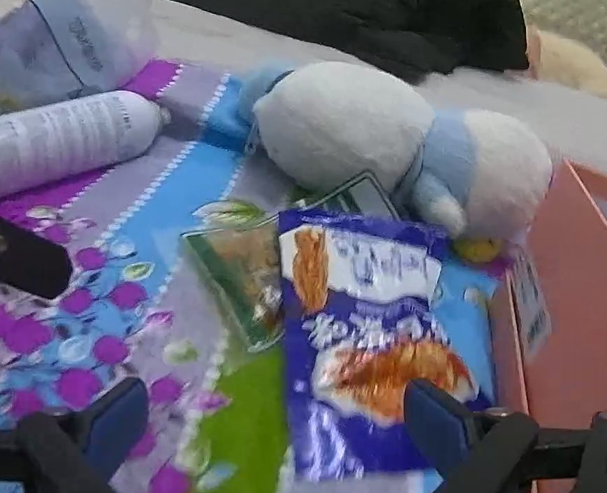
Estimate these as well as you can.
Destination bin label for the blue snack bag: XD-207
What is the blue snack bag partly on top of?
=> The blue snack bag is partly on top of a green and clear packet.
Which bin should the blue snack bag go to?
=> The blue snack bag should go to bin XD-207.
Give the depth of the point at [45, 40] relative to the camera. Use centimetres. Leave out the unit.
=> 31.5
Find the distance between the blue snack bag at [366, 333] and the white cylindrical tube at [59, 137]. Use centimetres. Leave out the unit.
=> 25.1
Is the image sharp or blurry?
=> Somewhat blurry
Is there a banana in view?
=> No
